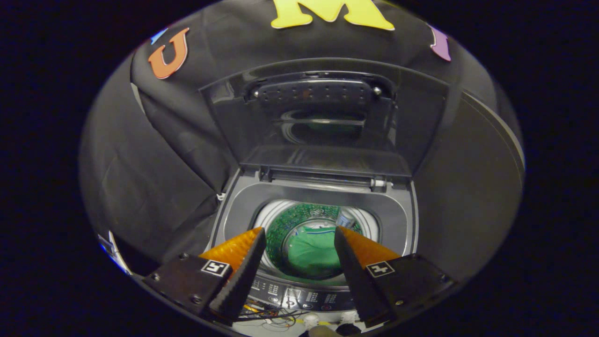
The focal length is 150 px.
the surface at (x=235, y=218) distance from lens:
24.1 cm.
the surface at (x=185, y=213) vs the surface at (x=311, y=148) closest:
The surface at (x=311, y=148).
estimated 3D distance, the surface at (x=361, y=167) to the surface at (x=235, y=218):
24.5 cm.
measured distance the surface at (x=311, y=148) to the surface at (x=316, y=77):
13.1 cm.
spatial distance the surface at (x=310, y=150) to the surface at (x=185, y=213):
113.0 cm.
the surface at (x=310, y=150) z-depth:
24.9 cm.
